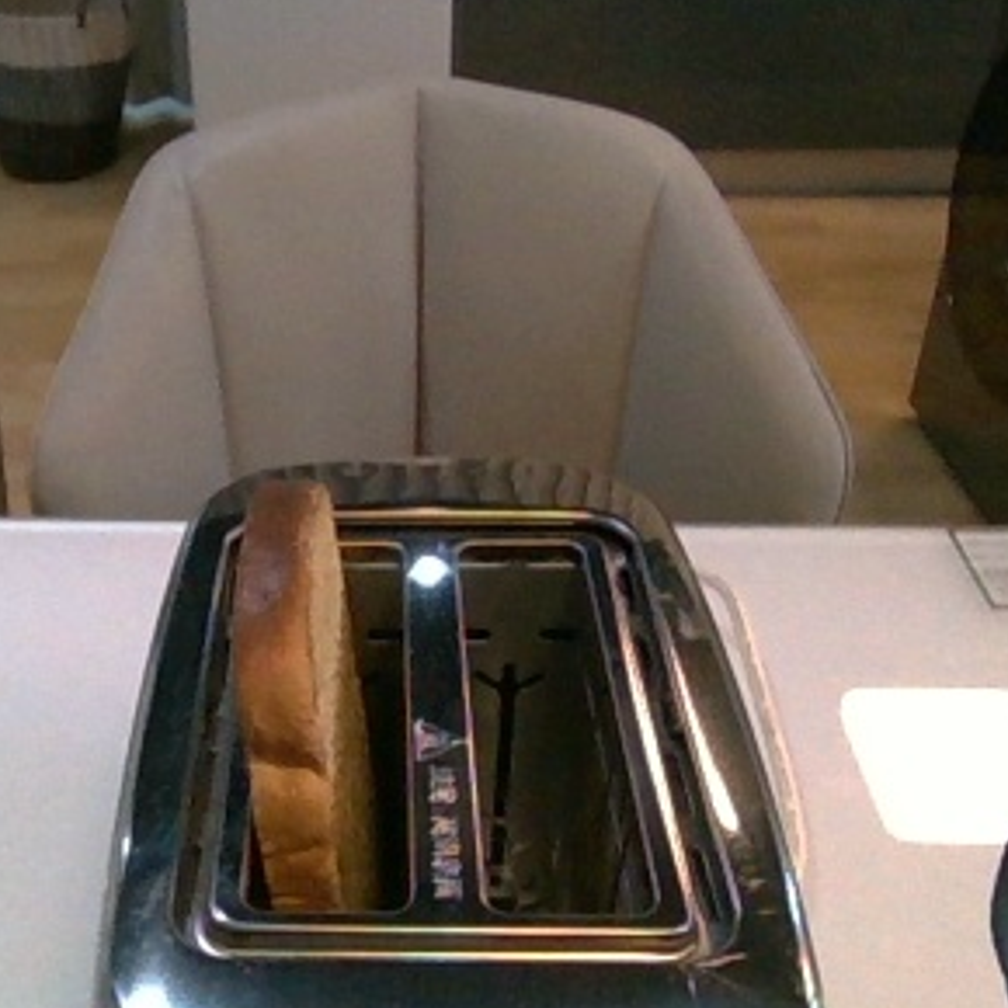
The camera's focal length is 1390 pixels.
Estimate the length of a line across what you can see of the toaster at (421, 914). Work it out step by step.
Physical size ~ 14.8 cm
Edge pixels: (106, 914), (801, 914)
Size in the image = 801 - 106 = 695 px
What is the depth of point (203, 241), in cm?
88.0
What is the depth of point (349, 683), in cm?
38.7
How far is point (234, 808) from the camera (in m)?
0.323
